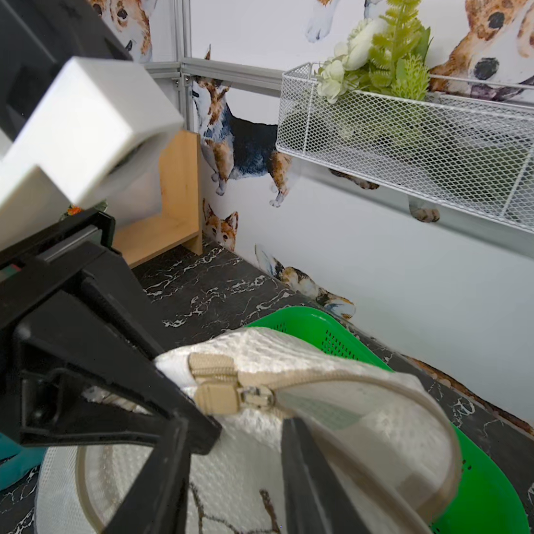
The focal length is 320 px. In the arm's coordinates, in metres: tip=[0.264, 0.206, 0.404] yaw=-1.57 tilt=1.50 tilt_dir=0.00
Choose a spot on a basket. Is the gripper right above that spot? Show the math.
Basket: at (515, 163)
Spot straight below the gripper: (233, 526)
Gap right in the picture ≈ 0.292 m
Gap up in the picture ≈ 0.285 m
Picture right, in the arm's axes = (cos(yaw), sin(yaw)) = (cos(-1.57), sin(-1.57)) = (0.001, -1.000)
Picture up, in the arm's axes = (-sin(yaw), cos(yaw)) = (1.000, 0.001)
Move = gap right × picture right + gap up × picture up = 0.292 × (0.001, -1.000) + 0.285 × (1.000, 0.001) = (0.285, -0.292) m
New position = tip + move = (0.264, 0.206) + (0.285, -0.292) = (0.549, -0.086) m
Distance to move = √(0.285² + (-0.292)²) = 0.408 m
Lined up (within 0.02 m)? 0.408 ≥ 0.02, so no
